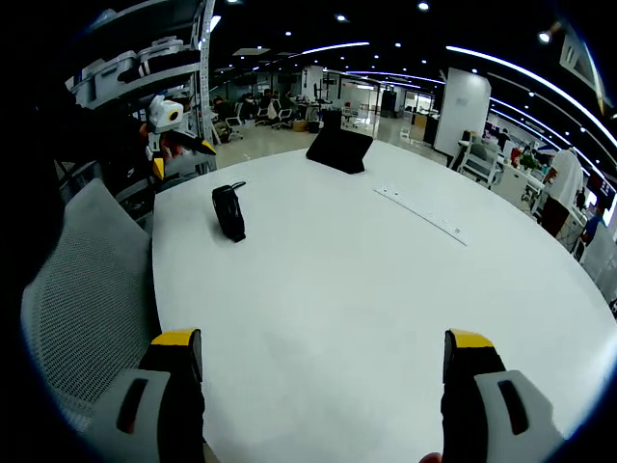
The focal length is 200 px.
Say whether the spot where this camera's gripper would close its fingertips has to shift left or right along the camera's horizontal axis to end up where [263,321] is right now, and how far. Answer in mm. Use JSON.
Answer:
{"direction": "left", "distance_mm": 75}

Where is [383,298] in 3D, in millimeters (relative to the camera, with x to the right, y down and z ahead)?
(100, 93, 288)

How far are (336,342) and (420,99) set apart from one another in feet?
22.76

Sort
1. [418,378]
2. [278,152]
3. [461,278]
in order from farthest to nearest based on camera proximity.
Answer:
[278,152] → [461,278] → [418,378]

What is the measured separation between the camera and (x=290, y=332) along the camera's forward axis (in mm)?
243

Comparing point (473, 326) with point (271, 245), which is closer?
point (473, 326)

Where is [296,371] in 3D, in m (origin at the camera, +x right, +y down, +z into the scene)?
(-0.024, 0.158, 0.202)

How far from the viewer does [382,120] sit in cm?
522.9

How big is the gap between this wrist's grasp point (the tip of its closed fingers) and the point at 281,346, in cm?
13.5

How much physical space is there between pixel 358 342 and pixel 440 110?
6.10 metres

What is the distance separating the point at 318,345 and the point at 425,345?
0.15 m

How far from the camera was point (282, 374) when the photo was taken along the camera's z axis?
0.649 feet

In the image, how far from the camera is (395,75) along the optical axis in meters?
4.65

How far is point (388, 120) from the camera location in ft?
17.32

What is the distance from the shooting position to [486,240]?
0.41 m

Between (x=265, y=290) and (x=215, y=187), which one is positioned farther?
(x=215, y=187)

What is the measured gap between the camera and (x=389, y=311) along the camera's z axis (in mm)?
270

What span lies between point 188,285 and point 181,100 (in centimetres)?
128.5

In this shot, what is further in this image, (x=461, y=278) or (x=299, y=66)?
(x=299, y=66)

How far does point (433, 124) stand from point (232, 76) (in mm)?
6040

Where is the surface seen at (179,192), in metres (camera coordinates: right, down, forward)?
(-0.433, -0.141, 0.535)

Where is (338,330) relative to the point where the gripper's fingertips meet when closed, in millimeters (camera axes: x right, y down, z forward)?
(25, 60, 122)

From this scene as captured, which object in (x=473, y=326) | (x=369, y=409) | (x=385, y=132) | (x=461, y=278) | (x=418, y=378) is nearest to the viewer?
(x=369, y=409)

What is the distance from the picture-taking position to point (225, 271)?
1.029 ft

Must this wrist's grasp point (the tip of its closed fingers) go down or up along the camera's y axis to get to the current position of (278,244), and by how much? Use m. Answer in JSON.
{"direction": "up", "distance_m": 0.048}

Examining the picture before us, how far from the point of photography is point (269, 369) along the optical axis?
7.91 inches

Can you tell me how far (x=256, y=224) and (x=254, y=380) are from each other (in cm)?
30.3
